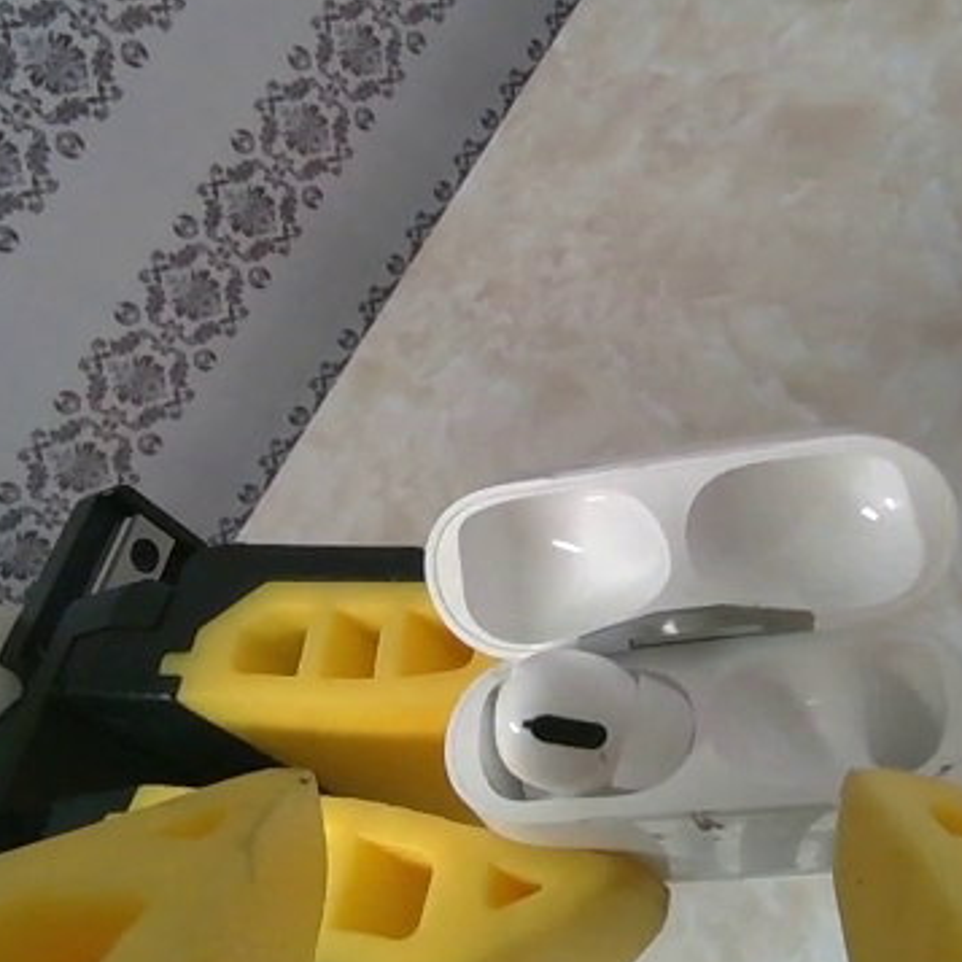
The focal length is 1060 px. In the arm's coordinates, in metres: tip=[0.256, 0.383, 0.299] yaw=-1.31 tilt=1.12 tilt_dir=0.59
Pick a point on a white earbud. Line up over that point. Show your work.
White earbud: at (588, 726)
Where the gripper would land: (712, 864)
Offset right in the image ≈ -0.007 m
Offset up in the image ≈ 0.012 m
Image right, in the arm's axes = (cos(yaw), sin(yaw)) = (cos(-1.31), sin(-1.31)) = (0.258, -0.966)
Image up, in the arm's axes = (-sin(yaw), cos(yaw)) = (0.966, 0.258)
Move = offset right · image right + offset up · image up = -0.007 · (0.258, -0.966) + 0.012 · (0.966, 0.258) = (0.010, 0.010) m
New position = tip + move = (0.256, 0.383) + (0.010, 0.010) = (0.266, 0.393) m
Length of the move = √(0.010² + 0.010²) = 0.014 m
Lined up before the move (within 0.02 m)? 0.014 < 0.02, so yes
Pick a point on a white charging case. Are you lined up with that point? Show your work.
White charging case: at (834, 529)
Where the gripper would land: (712, 864)
Offset right in the image ≈ 0.021 m
Offset up in the image ≈ 0.031 m
Image right, in the arm's axes = (cos(yaw), sin(yaw)) = (cos(-1.31), sin(-1.31)) = (0.258, -0.966)
Image up, in the arm's axes = (-sin(yaw), cos(yaw)) = (0.966, 0.258)
Move = offset right · image right + offset up · image up = 0.021 · (0.258, -0.966) + 0.031 · (0.966, 0.258) = (0.035, -0.012) m
New position = tip + move = (0.256, 0.383) + (0.035, -0.012) = (0.291, 0.371) m
Length of the move = √(0.035² + (-0.012)²) = 0.037 m
Lined up (within 0.02 m)? 0.037 ≥ 0.02, so no
